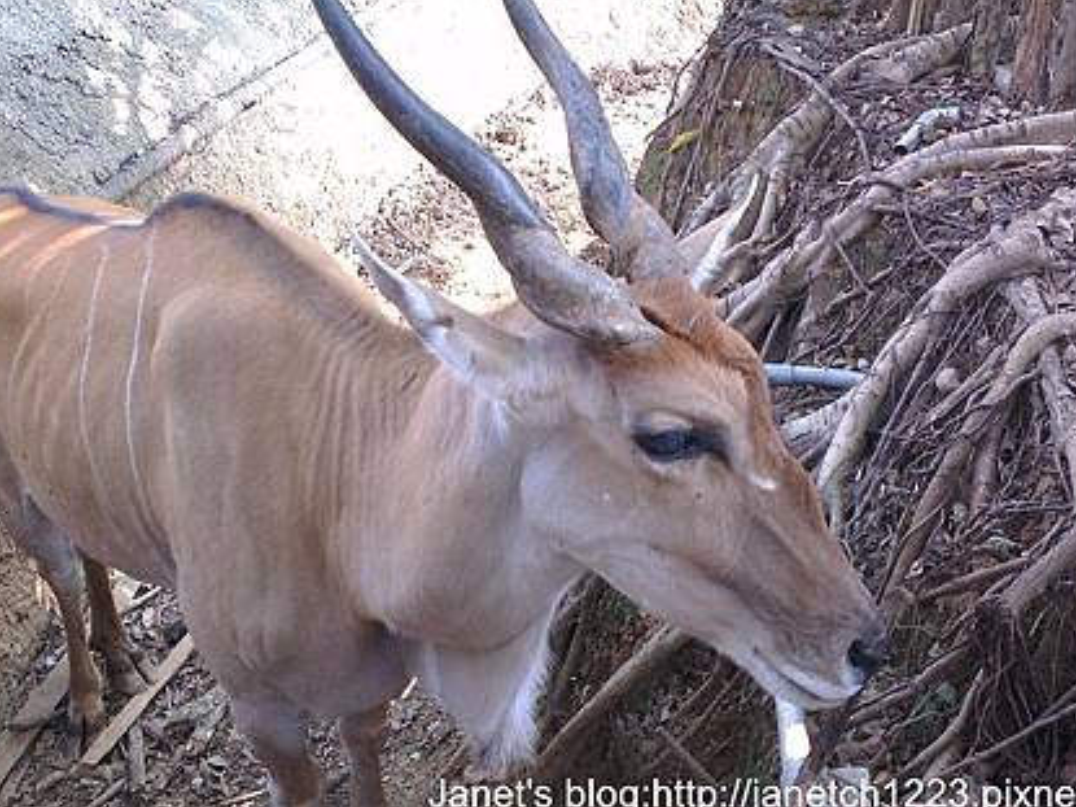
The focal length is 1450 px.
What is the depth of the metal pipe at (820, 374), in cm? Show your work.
Opposite edges: (765, 373), (862, 380)
Real span ≈ 22.0 cm
Span in the image = √((862 - 765)² + (380 - 373)²) = 97 px
Depth = focal length · real span / span in the image = 1450 · 22.0 / 97 = 328.9 cm
